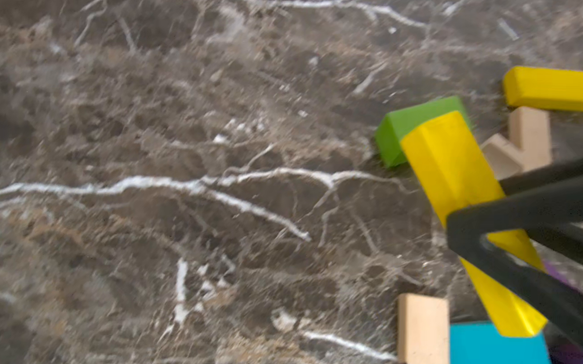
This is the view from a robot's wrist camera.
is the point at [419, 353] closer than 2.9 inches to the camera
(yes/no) no
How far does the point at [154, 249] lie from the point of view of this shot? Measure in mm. 209 millimeters
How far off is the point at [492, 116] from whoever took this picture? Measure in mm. 267 millimeters
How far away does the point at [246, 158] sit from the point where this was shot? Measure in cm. 23.7 centimeters
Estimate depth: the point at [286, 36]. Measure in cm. 27.9 centimeters
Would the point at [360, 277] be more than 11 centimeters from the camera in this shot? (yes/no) yes
